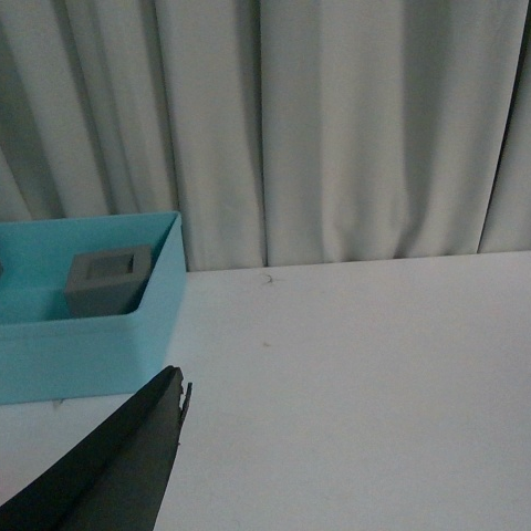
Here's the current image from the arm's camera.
Left/right offset of the square-recess cube @ 108,279 with respect to the end effector, in cm? Format: JSON Positive means right. Answer: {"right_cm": -22.7}
With 76 cm more along my pointing direction, would I still be short of the square-recess cube @ 108,279? Format: JSON Answer: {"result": false}
Give the straight-line distance between the box @ 27,353 and the tool tip. [cm] Format: JSON Answer: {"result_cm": 40.8}
